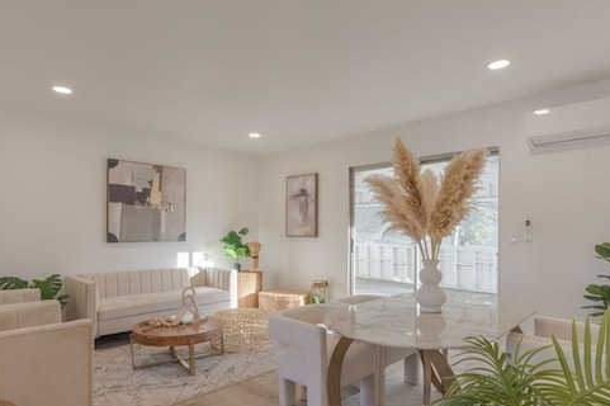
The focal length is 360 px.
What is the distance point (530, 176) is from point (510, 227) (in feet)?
1.75

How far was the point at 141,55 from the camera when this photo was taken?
9.09ft

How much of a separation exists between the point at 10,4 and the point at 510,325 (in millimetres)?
3347

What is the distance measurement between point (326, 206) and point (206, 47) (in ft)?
10.5

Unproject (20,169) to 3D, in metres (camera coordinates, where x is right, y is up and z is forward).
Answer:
(-3.16, 0.36, 4.00)

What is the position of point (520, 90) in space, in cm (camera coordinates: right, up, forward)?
(202, 104, 351)

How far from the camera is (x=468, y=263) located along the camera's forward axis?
4.19 meters

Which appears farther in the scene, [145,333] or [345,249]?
[345,249]

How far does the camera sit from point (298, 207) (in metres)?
5.77

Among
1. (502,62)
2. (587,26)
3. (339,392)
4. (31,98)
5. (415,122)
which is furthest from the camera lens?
(415,122)

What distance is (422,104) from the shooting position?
153 inches

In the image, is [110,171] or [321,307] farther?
[110,171]

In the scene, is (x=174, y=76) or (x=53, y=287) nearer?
(x=174, y=76)

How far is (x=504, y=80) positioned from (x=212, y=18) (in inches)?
98.6

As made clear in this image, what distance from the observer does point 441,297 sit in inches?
86.3

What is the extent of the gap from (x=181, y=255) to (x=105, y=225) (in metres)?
1.14

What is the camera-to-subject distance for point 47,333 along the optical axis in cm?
197

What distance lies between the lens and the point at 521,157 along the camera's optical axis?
370 cm

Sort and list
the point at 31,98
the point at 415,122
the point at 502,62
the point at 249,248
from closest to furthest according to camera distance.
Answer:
the point at 502,62, the point at 31,98, the point at 415,122, the point at 249,248

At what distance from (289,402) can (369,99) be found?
2.85 meters

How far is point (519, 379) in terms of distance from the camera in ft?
3.07

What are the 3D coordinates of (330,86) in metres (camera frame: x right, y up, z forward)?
(0.23, 1.05, 3.40)

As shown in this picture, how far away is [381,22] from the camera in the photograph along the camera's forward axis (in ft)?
7.72
